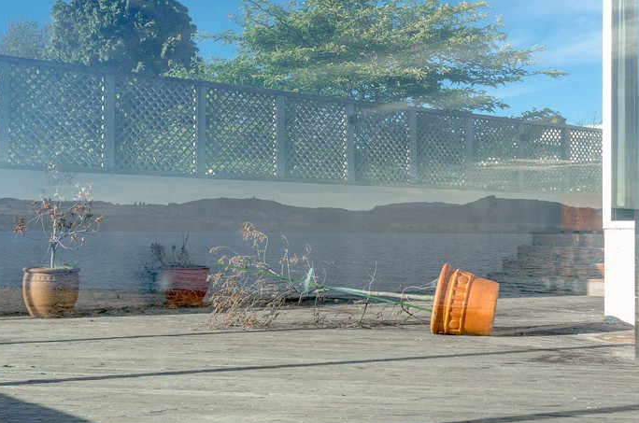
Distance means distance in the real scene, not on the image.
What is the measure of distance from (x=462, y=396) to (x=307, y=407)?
67 cm

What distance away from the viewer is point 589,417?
8.90ft

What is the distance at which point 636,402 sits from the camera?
9.71 feet

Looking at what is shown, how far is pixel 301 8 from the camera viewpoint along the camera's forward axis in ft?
35.3

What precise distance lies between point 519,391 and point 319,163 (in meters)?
6.22

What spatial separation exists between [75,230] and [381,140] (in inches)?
162

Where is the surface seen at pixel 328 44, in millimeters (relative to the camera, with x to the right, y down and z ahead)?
(123, -2293, 10321)

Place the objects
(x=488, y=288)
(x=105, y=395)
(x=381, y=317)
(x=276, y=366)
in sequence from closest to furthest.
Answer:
1. (x=105, y=395)
2. (x=276, y=366)
3. (x=488, y=288)
4. (x=381, y=317)

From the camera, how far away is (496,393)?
10.3 ft

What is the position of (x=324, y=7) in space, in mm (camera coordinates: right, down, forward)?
(73, -2854, 10556)

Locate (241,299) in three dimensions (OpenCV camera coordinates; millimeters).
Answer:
(-593, 669, 5714)

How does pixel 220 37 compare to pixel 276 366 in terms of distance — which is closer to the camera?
pixel 276 366

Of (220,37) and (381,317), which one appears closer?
(381,317)

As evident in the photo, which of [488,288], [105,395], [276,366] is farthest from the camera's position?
[488,288]

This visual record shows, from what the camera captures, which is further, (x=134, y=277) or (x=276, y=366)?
(x=134, y=277)

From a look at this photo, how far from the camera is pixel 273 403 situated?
2.97 m

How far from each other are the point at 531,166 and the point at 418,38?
7.95ft

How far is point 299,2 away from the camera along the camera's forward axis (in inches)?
425

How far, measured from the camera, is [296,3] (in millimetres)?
10768

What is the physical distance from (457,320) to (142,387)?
2569 mm

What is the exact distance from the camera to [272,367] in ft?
12.6

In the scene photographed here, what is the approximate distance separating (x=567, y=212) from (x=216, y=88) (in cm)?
549

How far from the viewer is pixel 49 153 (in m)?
7.42
